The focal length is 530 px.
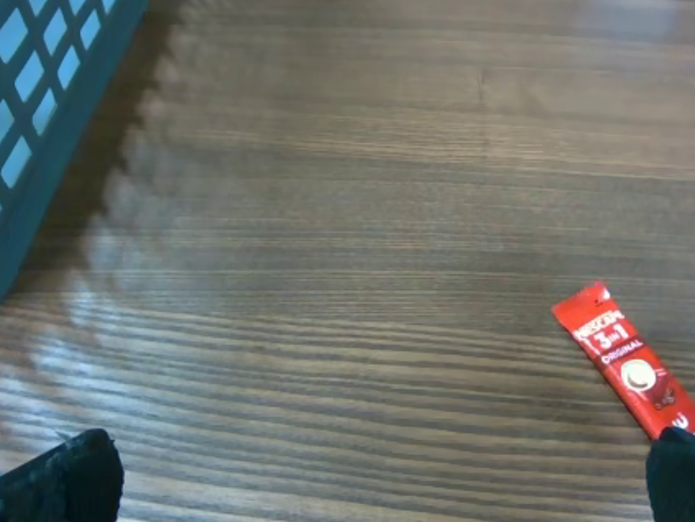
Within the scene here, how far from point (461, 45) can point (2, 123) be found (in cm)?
31.3

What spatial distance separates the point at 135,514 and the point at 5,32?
22.1 cm

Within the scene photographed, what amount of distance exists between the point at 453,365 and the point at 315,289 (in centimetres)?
8.4

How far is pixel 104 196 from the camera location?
0.328 meters

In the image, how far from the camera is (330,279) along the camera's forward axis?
0.975 feet

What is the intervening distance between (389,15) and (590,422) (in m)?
0.343

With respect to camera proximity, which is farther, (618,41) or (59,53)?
(618,41)

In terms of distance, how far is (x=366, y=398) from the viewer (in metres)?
0.261

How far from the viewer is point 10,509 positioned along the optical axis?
7.2 cm

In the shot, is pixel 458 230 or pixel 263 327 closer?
pixel 263 327

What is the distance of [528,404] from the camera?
0.848 feet

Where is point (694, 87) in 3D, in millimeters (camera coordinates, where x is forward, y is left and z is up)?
(392, -269, 134)

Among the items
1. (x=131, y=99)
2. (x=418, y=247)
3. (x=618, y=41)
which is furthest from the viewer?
(x=618, y=41)

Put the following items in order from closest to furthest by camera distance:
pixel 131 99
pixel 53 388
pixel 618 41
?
pixel 53 388 → pixel 131 99 → pixel 618 41

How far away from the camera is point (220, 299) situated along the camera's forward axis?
29.0cm

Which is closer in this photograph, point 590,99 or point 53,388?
point 53,388

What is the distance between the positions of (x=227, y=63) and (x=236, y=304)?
0.659 feet

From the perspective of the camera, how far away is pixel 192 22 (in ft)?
1.385

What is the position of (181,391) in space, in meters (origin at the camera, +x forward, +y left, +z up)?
(0.263, 0.080, -0.063)

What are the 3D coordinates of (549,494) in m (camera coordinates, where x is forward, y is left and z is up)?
(0.236, -0.093, -0.108)

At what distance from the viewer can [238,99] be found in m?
0.376

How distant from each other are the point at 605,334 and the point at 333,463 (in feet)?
0.509

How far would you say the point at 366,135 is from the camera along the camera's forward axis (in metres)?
0.359
